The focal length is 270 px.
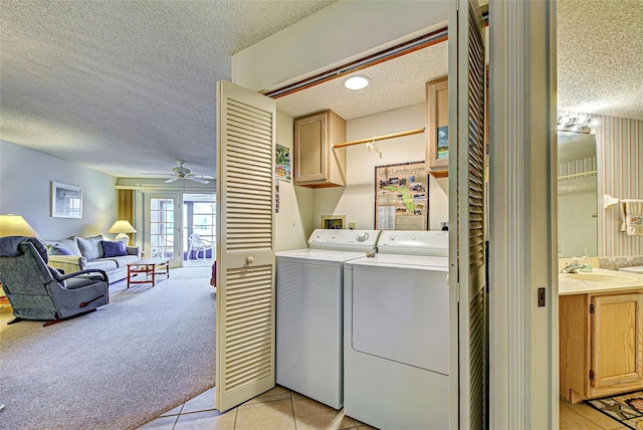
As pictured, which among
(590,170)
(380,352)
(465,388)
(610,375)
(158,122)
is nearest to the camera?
(465,388)

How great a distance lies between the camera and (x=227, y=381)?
1.75 meters

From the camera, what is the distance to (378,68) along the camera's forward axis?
70.8 inches

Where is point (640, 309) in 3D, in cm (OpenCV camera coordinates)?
(220, 65, 189)

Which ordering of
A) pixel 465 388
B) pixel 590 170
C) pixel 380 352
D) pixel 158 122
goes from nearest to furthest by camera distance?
1. pixel 465 388
2. pixel 380 352
3. pixel 590 170
4. pixel 158 122

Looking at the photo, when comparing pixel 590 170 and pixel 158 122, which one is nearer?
pixel 590 170

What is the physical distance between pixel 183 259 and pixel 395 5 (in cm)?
783

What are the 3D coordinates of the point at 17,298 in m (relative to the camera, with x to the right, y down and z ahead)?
(-3.69, 1.02, 3.33)

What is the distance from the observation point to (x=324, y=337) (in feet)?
5.91

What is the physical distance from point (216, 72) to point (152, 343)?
105 inches

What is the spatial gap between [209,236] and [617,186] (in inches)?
326

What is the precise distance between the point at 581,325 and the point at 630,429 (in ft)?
1.89

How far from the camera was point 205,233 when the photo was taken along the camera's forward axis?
8.09 m

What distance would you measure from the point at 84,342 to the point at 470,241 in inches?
144

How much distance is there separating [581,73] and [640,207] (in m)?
1.30

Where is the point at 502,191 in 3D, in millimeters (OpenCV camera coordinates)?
(592, -77, 895)

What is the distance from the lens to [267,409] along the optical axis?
70.1 inches

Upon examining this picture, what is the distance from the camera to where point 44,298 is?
3297 mm

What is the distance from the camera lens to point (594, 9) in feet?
4.51

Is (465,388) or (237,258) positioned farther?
(237,258)

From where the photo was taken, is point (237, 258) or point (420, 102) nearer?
point (237, 258)

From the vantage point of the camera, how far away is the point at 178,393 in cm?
195

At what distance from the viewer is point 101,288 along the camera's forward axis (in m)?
3.84
